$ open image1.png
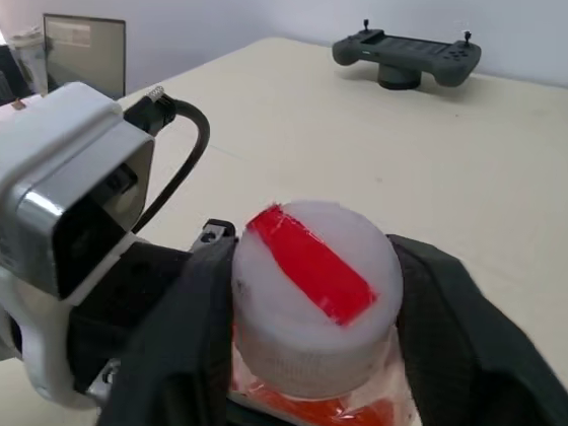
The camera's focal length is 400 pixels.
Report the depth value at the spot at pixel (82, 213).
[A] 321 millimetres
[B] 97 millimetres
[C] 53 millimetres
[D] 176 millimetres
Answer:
B
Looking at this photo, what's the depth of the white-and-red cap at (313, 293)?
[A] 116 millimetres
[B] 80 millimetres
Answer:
B
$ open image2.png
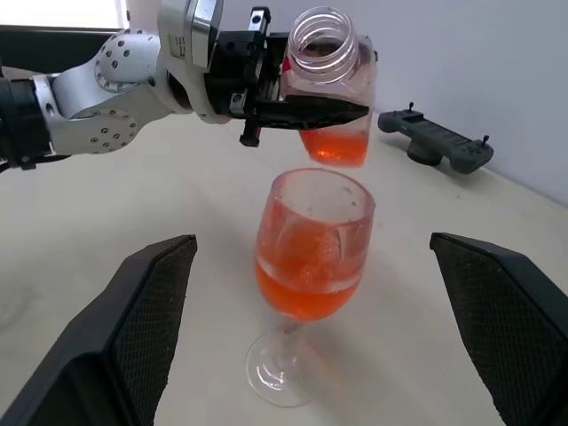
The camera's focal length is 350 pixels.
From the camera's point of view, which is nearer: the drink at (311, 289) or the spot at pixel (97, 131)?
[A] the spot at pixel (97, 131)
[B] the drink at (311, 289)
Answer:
B
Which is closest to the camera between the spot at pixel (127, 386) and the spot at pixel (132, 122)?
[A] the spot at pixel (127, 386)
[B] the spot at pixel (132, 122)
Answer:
A
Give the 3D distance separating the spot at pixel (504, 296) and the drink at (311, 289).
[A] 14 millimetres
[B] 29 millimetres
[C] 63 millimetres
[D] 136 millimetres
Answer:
D
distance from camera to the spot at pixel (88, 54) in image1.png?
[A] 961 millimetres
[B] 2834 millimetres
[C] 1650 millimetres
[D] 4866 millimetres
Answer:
A
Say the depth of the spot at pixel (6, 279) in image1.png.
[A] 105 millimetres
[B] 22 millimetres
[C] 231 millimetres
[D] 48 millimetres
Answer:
A
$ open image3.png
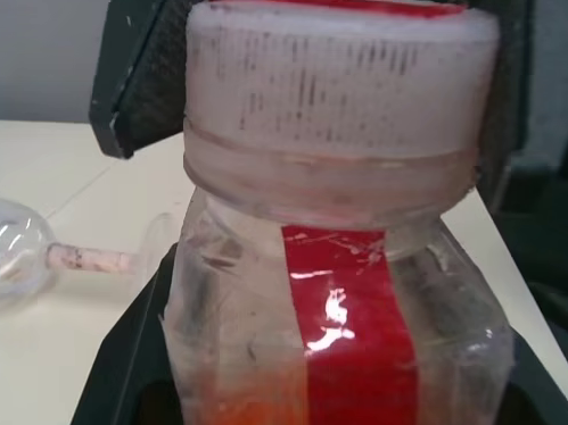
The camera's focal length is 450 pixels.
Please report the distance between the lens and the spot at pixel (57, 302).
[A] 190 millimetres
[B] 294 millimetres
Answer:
B
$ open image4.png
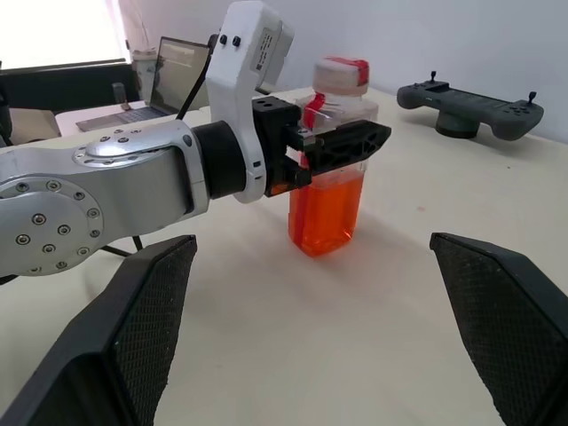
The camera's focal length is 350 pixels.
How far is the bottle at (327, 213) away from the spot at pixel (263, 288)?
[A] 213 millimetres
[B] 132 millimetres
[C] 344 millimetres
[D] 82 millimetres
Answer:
D
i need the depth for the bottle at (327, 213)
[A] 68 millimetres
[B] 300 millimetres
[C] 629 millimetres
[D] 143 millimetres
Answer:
B
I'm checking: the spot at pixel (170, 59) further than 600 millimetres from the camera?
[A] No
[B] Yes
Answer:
B
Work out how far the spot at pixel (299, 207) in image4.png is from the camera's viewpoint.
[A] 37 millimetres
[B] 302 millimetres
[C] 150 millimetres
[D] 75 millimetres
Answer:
B
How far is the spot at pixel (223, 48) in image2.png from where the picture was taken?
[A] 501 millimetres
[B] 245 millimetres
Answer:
B
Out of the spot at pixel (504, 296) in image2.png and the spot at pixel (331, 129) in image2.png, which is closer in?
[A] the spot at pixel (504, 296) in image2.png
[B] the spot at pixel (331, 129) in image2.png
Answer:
A
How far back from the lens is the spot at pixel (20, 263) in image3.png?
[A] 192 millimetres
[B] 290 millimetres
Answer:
B
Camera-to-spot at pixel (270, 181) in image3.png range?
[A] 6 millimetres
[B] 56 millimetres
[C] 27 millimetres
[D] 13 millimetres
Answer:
B
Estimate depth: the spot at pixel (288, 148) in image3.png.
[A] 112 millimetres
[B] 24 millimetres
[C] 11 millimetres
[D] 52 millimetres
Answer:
D
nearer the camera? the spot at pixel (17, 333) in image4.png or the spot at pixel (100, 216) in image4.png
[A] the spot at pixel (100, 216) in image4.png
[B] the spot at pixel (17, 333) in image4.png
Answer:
A
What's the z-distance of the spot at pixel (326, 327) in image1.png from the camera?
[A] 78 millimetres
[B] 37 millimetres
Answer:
A
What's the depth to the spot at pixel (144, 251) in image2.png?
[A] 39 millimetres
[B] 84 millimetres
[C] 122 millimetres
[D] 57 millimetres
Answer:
B
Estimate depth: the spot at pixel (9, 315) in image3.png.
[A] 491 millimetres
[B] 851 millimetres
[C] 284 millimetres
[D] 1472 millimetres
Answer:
C
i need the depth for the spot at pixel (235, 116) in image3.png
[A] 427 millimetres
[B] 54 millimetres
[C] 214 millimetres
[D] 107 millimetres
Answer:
B
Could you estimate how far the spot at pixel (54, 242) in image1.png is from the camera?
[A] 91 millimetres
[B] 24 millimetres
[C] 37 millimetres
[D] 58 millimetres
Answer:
A
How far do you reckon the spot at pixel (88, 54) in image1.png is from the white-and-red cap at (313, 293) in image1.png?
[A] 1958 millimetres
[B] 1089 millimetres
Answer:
B
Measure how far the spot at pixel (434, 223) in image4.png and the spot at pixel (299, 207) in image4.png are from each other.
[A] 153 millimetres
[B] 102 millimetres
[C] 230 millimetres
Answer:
A
